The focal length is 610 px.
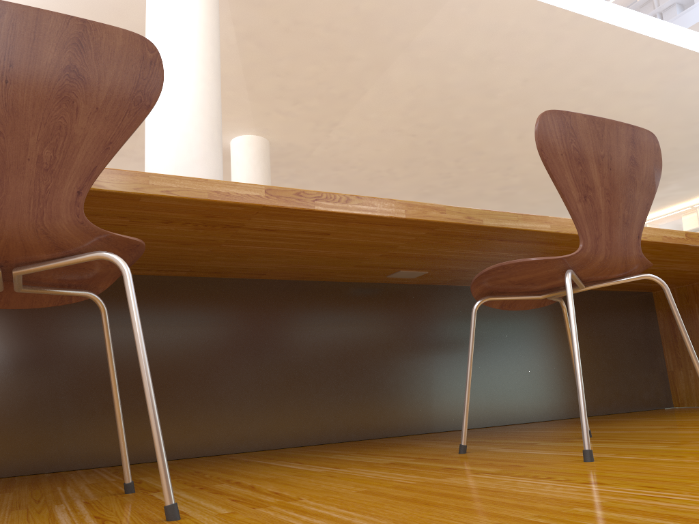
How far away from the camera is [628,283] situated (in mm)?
2681

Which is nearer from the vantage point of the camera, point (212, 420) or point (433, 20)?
point (212, 420)

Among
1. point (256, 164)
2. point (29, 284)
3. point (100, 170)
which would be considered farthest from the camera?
point (256, 164)

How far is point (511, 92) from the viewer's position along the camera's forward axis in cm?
605

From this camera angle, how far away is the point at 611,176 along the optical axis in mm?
1287

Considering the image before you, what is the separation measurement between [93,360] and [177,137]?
179 cm

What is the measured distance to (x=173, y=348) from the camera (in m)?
1.86

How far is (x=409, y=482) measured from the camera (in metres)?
0.96

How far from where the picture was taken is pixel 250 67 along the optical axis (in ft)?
17.4

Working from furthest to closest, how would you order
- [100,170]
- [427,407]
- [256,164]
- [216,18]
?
[256,164]
[216,18]
[427,407]
[100,170]

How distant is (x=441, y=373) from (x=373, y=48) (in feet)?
12.1

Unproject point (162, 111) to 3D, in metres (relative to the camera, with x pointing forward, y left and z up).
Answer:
(3.31, 1.02, 0.82)

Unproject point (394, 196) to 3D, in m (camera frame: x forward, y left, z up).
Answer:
(8.48, -0.63, 0.92)

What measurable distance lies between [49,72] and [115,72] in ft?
0.29

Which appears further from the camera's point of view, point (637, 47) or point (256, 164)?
point (256, 164)

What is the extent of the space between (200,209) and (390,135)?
223 inches

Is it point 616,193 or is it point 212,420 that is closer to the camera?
point 616,193

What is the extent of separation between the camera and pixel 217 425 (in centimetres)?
187

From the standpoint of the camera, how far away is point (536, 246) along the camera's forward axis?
1.87 m

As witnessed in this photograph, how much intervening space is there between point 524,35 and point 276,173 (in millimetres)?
3462

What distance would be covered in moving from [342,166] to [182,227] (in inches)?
242

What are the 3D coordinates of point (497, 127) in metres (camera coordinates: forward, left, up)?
(6.74, -1.65, 1.50)

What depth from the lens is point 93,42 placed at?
0.86m
